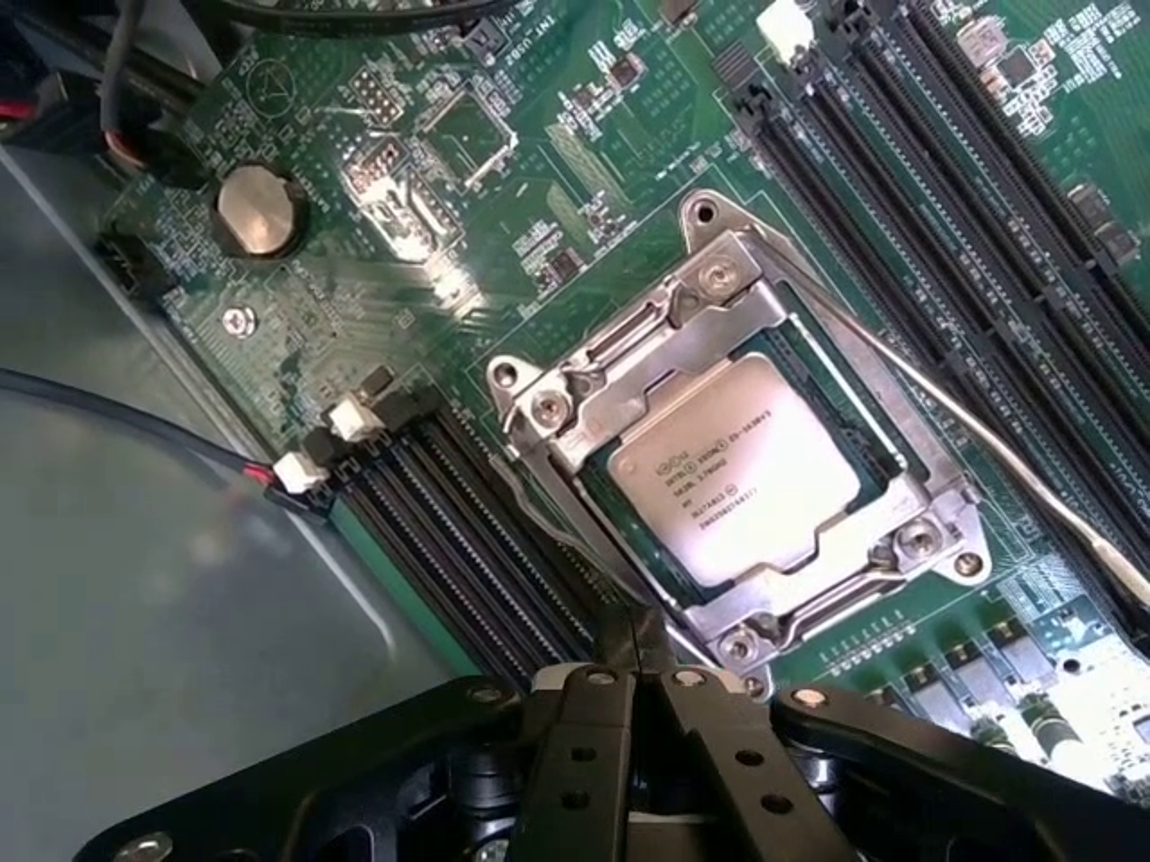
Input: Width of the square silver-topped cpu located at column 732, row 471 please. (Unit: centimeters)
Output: ~4.2 cm
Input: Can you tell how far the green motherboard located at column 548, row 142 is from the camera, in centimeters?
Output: ~15.0 cm
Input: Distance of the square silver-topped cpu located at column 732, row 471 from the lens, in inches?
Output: ~5.9 in
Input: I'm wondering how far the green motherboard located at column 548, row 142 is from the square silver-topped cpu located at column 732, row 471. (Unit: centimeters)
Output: ~8.0 cm
